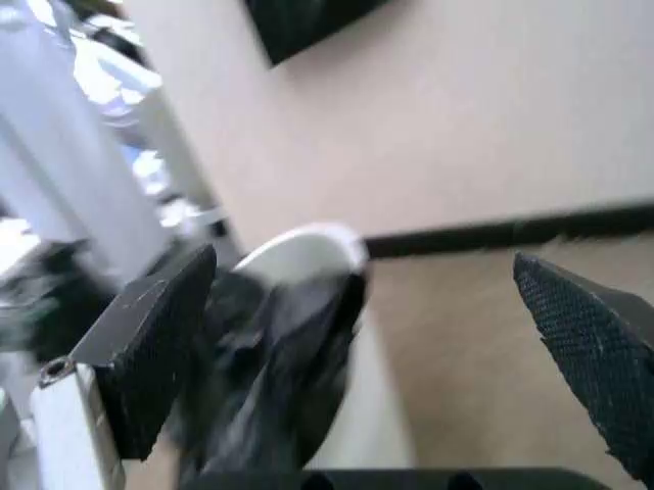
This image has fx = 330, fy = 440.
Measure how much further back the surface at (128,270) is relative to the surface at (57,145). 0.198 meters.
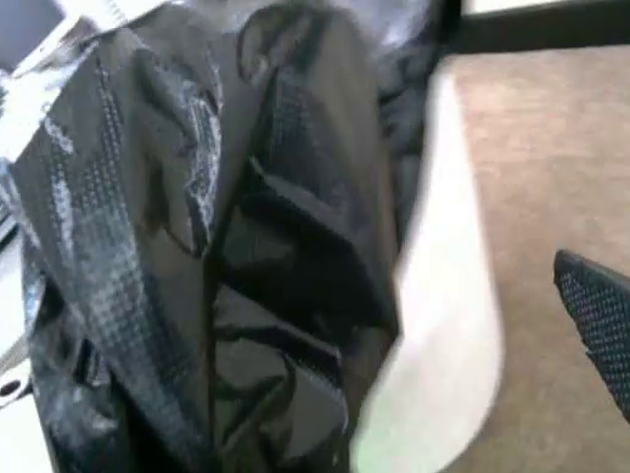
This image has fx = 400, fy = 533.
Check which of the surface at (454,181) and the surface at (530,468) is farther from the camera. The surface at (530,468).
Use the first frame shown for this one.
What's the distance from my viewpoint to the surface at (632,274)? 0.519 meters.
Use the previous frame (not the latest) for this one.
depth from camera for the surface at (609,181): 0.522 meters.
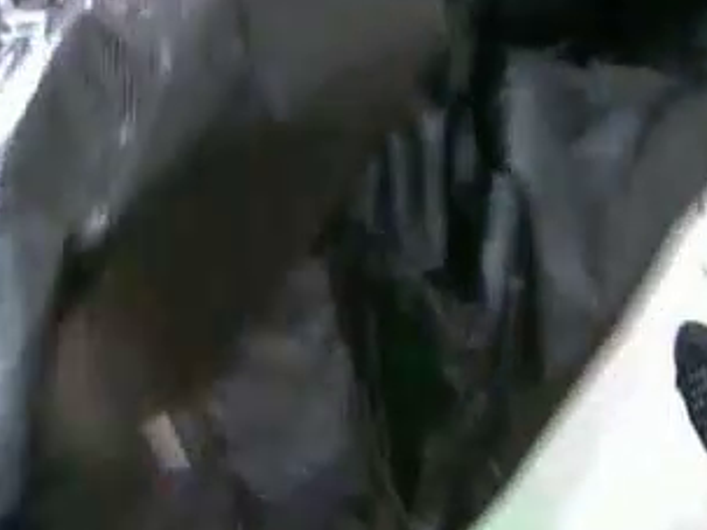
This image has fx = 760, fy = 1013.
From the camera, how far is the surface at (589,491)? 0.263 meters.
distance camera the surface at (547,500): 0.260 meters.
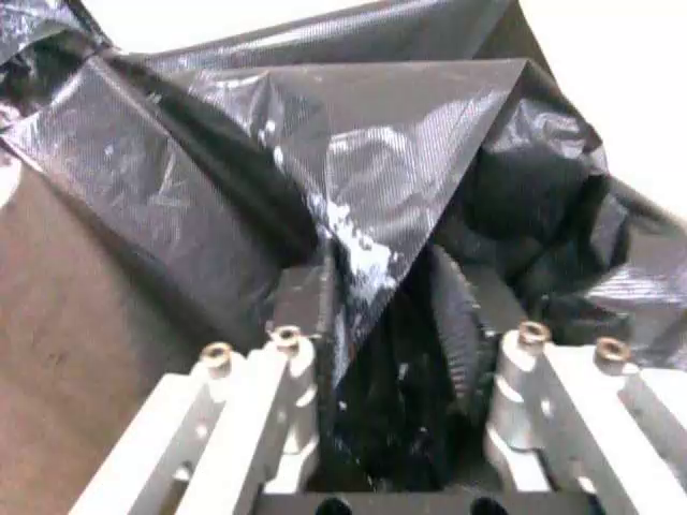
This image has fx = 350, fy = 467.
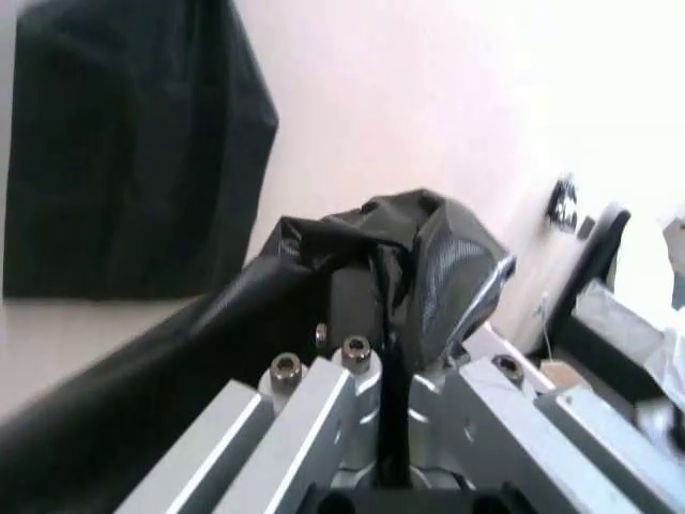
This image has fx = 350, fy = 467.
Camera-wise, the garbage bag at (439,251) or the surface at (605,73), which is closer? The garbage bag at (439,251).
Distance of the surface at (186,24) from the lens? 0.396 meters.
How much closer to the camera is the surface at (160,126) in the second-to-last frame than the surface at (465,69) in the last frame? 0.605 meters.
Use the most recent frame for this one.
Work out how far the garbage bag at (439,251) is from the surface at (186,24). 0.408 meters.
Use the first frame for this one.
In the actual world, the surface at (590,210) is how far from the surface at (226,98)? 0.746 meters.
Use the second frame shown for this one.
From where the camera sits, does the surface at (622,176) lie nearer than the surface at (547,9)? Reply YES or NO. YES.
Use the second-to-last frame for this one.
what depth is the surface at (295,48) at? 0.146 meters.
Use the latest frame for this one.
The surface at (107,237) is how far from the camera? 0.425 meters.
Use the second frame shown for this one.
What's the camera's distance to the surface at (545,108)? 0.498 meters.
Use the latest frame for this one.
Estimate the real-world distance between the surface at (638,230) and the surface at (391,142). 2.041 meters.
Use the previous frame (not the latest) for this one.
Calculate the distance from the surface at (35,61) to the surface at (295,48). 0.111 meters.
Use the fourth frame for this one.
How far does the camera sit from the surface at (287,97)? 0.133 meters.
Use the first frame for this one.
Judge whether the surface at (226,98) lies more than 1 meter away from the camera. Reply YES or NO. NO.
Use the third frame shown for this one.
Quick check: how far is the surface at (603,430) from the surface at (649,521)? 0.045 meters.
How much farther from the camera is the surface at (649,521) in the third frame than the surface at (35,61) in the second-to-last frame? 0.132 meters.
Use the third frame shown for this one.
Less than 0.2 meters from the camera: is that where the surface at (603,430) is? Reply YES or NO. NO.
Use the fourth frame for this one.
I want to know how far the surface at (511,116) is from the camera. 0.133 meters.
